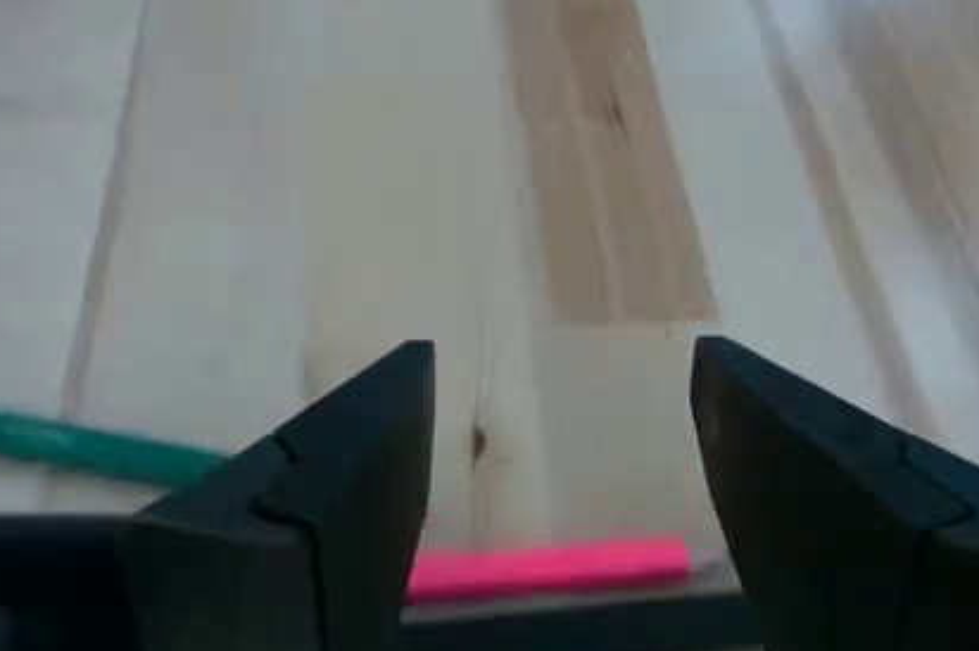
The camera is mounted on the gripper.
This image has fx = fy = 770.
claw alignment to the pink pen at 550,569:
Left 0.001 m, down 0.047 m
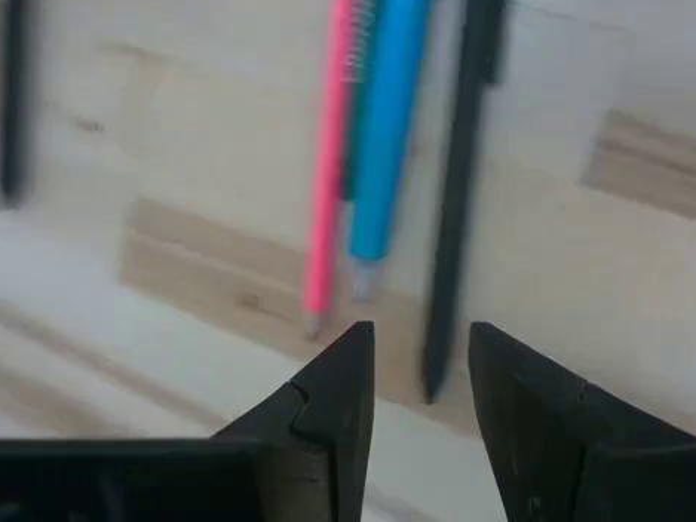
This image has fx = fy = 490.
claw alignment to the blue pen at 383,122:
Left 0.009 m, up 0.043 m
